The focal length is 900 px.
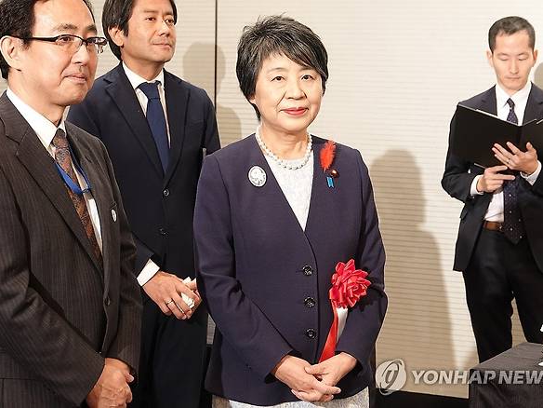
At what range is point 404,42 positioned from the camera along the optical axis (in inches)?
174

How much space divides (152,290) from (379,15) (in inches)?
82.2

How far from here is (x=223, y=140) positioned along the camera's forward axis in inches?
186

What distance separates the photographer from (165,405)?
10.5 feet

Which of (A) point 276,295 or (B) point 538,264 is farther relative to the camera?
(B) point 538,264

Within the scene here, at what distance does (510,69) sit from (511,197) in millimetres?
555

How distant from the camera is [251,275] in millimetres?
2298

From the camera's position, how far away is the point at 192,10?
15.4 feet

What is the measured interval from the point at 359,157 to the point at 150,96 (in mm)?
1111

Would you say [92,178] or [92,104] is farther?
[92,104]

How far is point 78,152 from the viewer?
2.27m

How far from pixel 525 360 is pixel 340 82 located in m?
2.29

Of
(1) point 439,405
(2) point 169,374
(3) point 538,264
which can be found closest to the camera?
(2) point 169,374

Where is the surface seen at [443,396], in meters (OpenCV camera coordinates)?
(0.87, 0.96, 4.52)

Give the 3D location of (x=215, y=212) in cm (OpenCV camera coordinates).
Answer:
(-14, 2, 230)

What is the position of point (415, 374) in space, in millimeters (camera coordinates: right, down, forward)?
(736, 875, 4608)

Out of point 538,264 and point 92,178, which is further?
point 538,264

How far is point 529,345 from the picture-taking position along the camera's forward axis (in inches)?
108

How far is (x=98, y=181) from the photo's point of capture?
2277 millimetres

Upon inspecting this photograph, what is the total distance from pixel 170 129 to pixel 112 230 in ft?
3.48

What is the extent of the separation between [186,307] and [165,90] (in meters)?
0.86

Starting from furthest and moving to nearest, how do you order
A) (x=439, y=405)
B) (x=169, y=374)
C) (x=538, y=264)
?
(x=439, y=405) → (x=538, y=264) → (x=169, y=374)

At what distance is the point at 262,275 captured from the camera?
2.29 m
